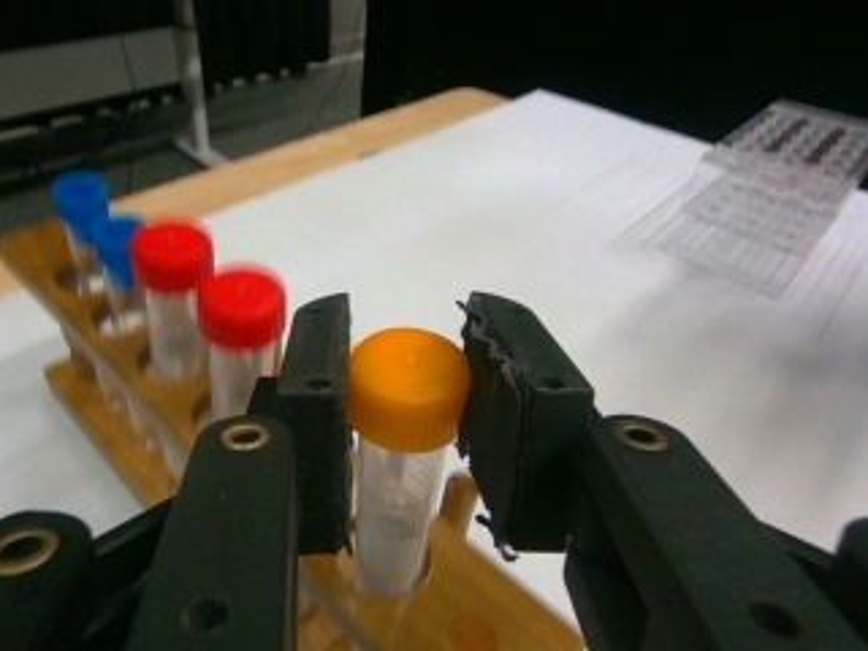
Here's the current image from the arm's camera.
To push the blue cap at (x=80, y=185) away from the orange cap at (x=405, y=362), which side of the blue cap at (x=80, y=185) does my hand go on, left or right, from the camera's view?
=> right
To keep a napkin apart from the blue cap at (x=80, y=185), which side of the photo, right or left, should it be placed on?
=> right
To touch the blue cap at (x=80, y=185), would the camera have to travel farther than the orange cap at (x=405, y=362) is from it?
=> yes
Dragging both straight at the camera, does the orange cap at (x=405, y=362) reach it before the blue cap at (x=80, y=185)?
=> yes
